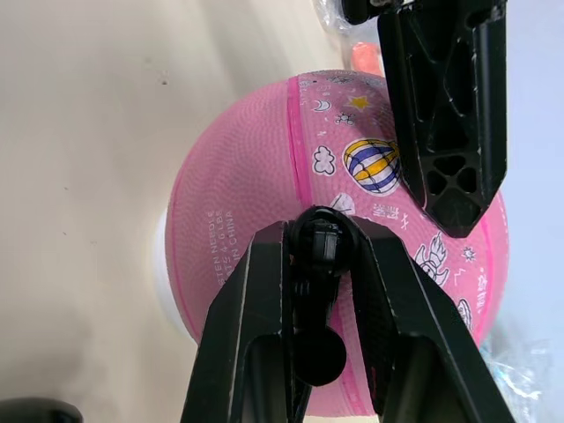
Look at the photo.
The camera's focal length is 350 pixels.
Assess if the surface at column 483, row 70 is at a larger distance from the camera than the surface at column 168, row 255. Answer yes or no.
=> No
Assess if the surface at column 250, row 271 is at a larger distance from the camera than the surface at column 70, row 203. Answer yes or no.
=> No
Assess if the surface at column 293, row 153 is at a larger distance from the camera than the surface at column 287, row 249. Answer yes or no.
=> Yes
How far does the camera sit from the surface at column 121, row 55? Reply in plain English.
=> Approximately 24.1 cm.
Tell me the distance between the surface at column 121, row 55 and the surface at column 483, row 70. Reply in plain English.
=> 23.8 cm or so.
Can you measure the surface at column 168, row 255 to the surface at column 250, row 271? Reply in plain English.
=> Somewhere around 7.5 cm.
